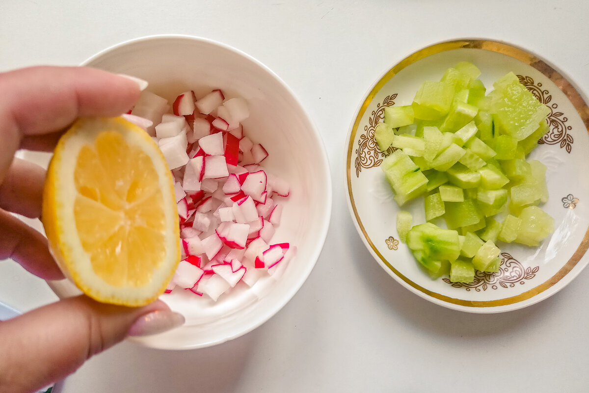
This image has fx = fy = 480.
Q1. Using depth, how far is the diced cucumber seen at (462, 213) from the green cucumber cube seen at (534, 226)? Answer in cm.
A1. About 4.0 cm.

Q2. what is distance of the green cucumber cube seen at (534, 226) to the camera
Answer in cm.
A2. Roughly 26.5 cm from the viewpoint.

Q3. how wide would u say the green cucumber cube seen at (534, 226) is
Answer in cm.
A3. It measures about 1.9 cm.

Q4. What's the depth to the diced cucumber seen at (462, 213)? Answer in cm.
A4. The diced cucumber seen at (462, 213) sits about 26.5 cm away.

